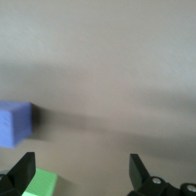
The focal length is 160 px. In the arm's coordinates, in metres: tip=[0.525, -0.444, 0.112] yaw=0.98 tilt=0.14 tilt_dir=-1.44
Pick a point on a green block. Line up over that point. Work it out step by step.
Green block: pixel (39, 185)
Spot straight below the gripper: (93, 124)
Offset right in the picture ≈ -0.093 m
Offset up in the picture ≈ -0.101 m
Picture right, in the arm's axes = (cos(yaw), sin(yaw)) = (cos(0.98), sin(0.98)) = (0.557, 0.830)
Picture up, in the arm's axes = (-sin(yaw), cos(yaw)) = (-0.830, 0.557)
Move = offset right × picture right + offset up × picture up = -0.093 × (0.557, 0.830) + (-0.101) × (-0.830, 0.557) = (0.032, -0.133) m
Goal = tip + move = (0.525, -0.444) + (0.032, -0.133) = (0.557, -0.577) m
Distance to move = √(0.032² + (-0.133)²) = 0.137 m
Lined up before the move (within 0.02 m)? 0.137 ≥ 0.02, so no
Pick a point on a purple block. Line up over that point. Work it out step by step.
Purple block: pixel (2, 123)
Spot straight below the gripper: (93, 124)
Offset right in the picture ≈ -0.129 m
Offset up in the picture ≈ 0.018 m
Picture right, in the arm's axes = (cos(yaw), sin(yaw)) = (cos(0.98), sin(0.98)) = (0.557, 0.830)
Picture up, in the arm's axes = (-sin(yaw), cos(yaw)) = (-0.830, 0.557)
Move = offset right × picture right + offset up × picture up = -0.129 × (0.557, 0.830) + 0.018 × (-0.830, 0.557) = (-0.087, -0.097) m
Goal = tip + move = (0.525, -0.444) + (-0.087, -0.097) = (0.438, -0.541) m
Distance to move = √((-0.087)² + (-0.097)²) = 0.130 m
Lined up before the move (within 0.02 m)? 0.130 ≥ 0.02, so no
